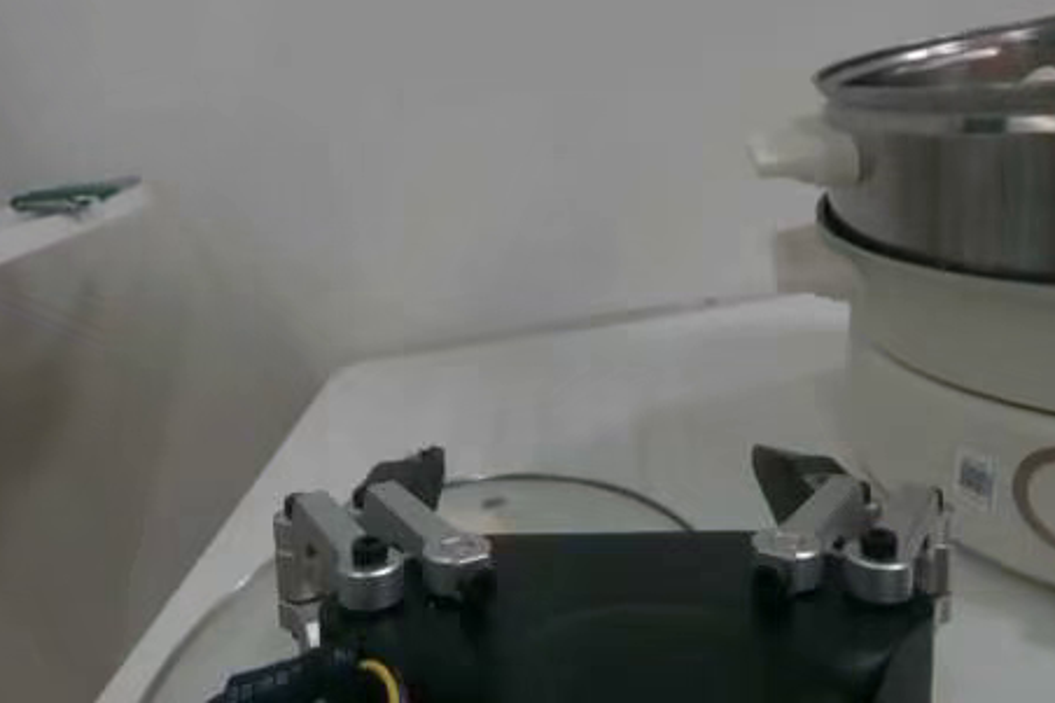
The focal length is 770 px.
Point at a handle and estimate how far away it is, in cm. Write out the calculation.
Location: (804, 152)
Endpoints: (750, 151), (857, 151)
Apparent size = 857 - 750 = 107 px
Actual size ~ 5.1 cm
Distance from the camera = focal length * actual size / apparent size = 770 * 5.1 / 107 = 36.7 cm
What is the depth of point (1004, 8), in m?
0.629
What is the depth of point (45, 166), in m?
0.705
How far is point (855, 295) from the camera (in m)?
0.369
